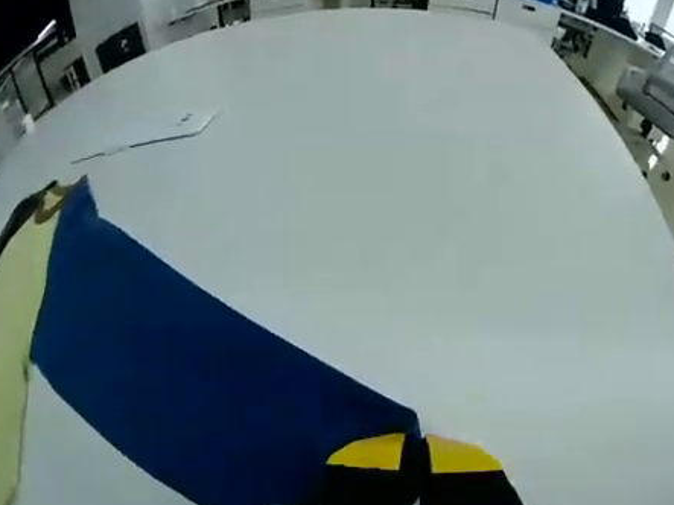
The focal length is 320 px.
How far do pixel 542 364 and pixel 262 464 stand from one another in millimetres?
125

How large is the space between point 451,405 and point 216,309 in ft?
0.386

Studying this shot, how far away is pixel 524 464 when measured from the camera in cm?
8.9

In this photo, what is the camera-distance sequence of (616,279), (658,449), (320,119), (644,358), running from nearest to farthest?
1. (658,449)
2. (644,358)
3. (616,279)
4. (320,119)

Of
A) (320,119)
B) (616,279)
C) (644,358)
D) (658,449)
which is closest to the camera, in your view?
(658,449)

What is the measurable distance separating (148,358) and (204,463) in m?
0.065

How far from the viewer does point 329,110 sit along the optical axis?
25.4cm

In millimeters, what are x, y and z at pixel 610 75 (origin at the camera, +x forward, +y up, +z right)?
(1669, 1642, 2162)

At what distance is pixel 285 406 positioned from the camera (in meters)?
0.117

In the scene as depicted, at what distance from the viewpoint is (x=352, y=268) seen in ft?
0.511

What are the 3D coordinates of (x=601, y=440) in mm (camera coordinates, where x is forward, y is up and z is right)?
(84, -81, 109)

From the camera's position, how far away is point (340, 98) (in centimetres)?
26.7

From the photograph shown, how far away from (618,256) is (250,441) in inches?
8.55

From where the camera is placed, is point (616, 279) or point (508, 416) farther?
point (616, 279)

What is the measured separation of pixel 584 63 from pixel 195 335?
11.567 feet

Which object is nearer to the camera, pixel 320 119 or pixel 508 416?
pixel 508 416

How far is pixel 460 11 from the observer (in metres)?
1.436

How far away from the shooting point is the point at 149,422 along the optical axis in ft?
0.398

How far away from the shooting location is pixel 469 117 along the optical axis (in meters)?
0.228

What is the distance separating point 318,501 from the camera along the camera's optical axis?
0.062 meters

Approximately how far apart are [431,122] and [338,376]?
197mm

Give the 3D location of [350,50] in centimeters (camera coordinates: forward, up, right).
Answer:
(35.3, 25.8, 0.3)

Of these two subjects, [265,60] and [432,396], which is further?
[265,60]
